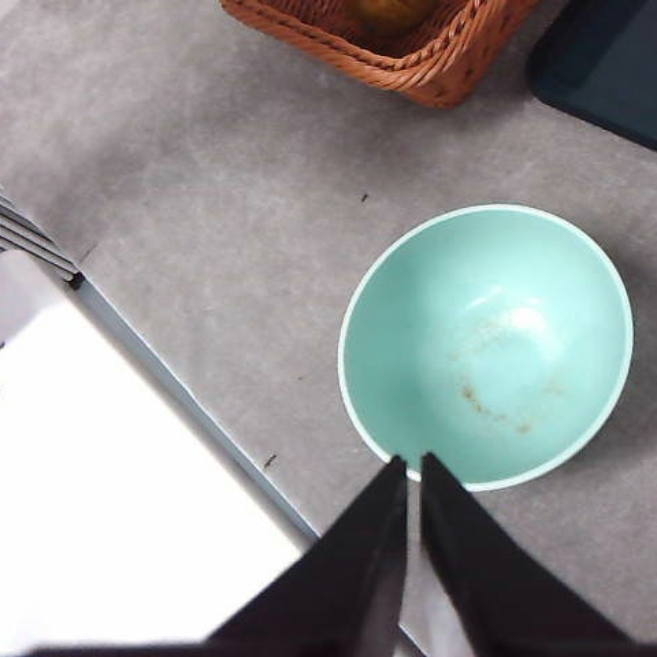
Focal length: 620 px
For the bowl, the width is 0.120 meters.
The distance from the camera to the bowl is 0.302 meters.
